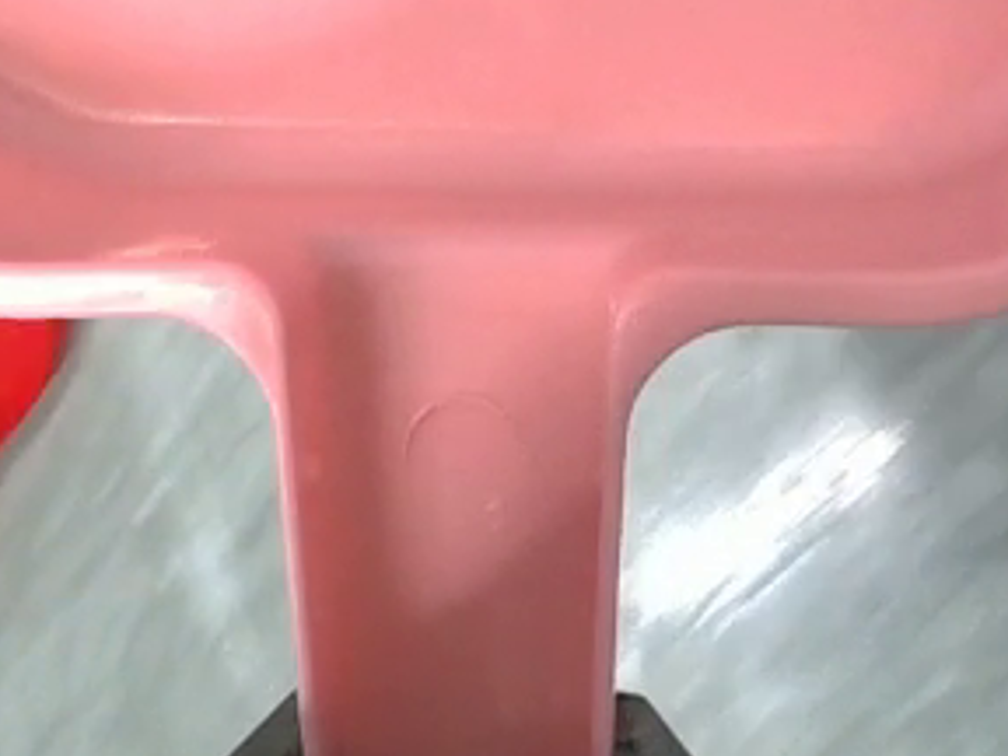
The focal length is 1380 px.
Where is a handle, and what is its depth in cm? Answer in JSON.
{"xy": [453, 400], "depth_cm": 10.0}
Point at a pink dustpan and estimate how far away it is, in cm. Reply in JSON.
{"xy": [460, 54], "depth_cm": 12.0}
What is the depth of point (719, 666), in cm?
26.1
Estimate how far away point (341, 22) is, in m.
0.119
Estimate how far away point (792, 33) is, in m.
0.118
